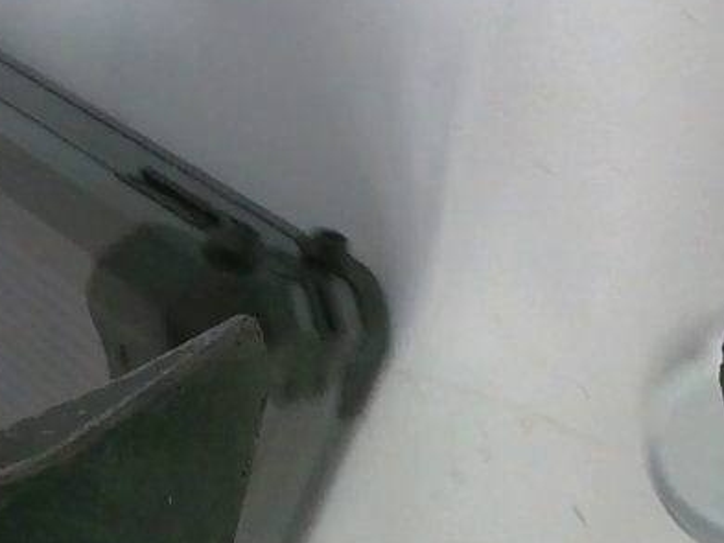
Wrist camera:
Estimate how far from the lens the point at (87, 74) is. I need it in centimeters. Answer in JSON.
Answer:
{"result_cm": 38.0}
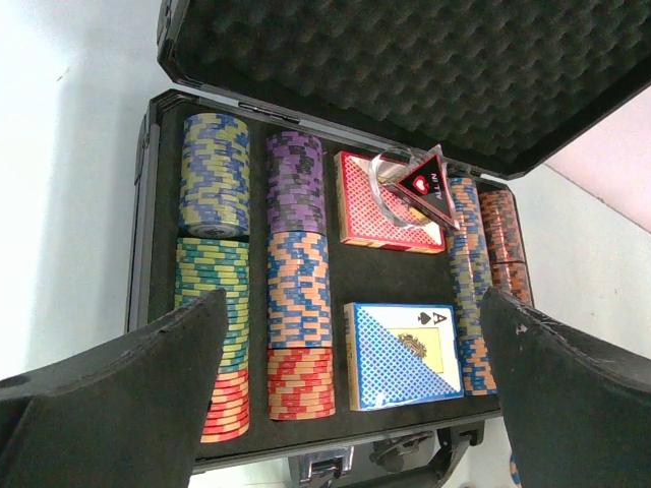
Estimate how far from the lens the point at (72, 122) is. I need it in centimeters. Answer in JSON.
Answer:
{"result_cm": 27.7}
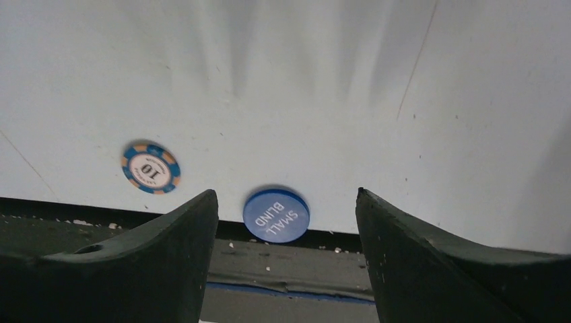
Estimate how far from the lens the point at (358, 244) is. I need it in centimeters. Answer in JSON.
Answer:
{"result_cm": 22.4}
